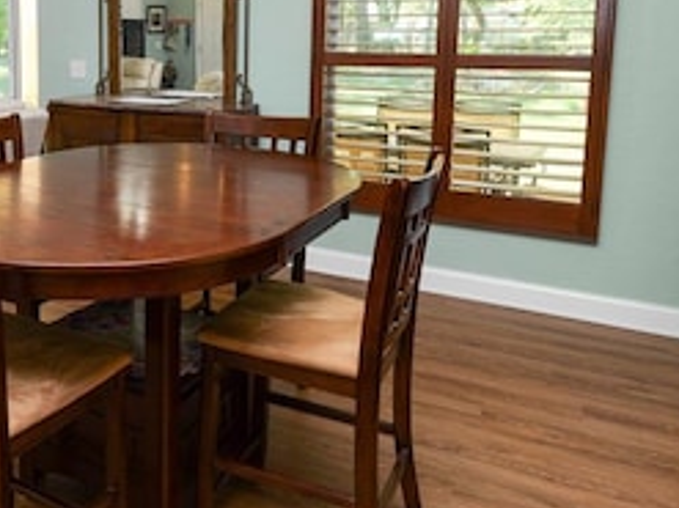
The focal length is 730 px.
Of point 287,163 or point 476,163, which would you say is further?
point 476,163

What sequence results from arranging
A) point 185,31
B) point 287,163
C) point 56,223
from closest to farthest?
point 56,223 → point 287,163 → point 185,31

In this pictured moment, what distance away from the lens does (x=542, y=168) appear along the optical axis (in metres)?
3.64

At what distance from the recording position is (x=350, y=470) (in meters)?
2.43

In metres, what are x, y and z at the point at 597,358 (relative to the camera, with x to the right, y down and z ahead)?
(0.94, 0.37, 3.39)

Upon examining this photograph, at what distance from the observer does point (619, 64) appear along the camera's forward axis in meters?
3.44

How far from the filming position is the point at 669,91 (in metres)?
3.43

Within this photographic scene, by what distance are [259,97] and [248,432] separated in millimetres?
2142

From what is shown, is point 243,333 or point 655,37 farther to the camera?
point 655,37

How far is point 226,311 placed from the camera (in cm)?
192

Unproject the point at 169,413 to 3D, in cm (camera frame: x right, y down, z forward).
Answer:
(-42, 38, 178)

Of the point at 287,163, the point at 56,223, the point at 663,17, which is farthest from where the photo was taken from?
the point at 663,17

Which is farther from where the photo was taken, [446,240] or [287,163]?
[446,240]

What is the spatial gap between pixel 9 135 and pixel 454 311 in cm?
224

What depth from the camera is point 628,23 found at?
3380 mm

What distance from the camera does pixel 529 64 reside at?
351cm

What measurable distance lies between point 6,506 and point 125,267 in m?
0.51

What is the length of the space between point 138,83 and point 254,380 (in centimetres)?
250

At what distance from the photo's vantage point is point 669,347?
11.7ft

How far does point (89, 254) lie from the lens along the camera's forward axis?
4.52ft

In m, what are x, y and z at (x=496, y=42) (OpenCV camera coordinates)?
(0.67, -0.98, 3.52)

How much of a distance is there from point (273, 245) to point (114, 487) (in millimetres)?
679

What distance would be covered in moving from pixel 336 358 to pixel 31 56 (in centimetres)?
374
